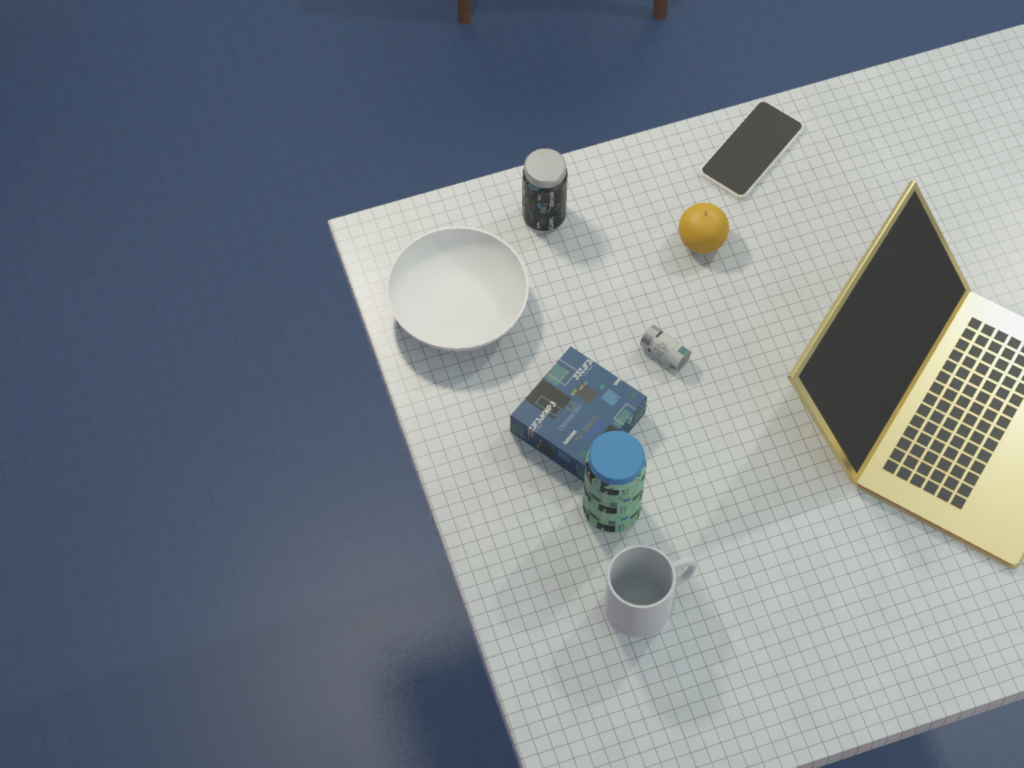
Q1. Camera-to-mug at (642, 589) range?
a: 4 feet
b: 9 feet
A1. b

Q2. Which is nearer to the camera, would you say: the jar at (614, 482) or the spot at pixel (659, 39)?
a: the spot at pixel (659, 39)
b: the jar at (614, 482)
A2. b

Q3. Could you estimate how far the spot at pixel (966, 445) is from the camera?
a: 9 feet
b: 6 feet
c: 13 feet
d: 19 feet
A3. a

Q4. Which is nearer to the camera, would you say: the spot at pixel (473, 249) or the spot at pixel (752, 94)?
a: the spot at pixel (473, 249)
b: the spot at pixel (752, 94)
A4. a

Q5. What distance is the laptop at (923, 387) from the camera at?
a: 5 feet
b: 9 feet
A5. b

Q6. How far is the spot at pixel (389, 461) from where the picture was taken?
a: 4 feet
b: 12 feet
c: 8 feet
d: 6 feet
A6. b

Q7. what depth is the spot at pixel (919, 219) at
a: 9 feet
b: 5 feet
A7. a

